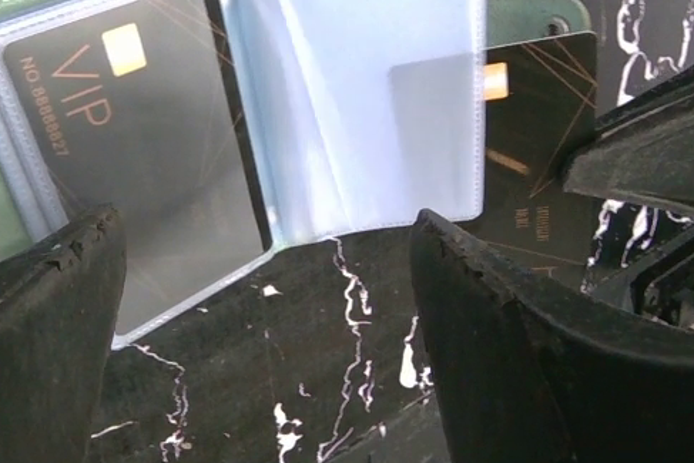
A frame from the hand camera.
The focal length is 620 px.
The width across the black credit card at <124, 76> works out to 5.2 centimeters.
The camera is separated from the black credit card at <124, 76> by 14.7 centimeters.
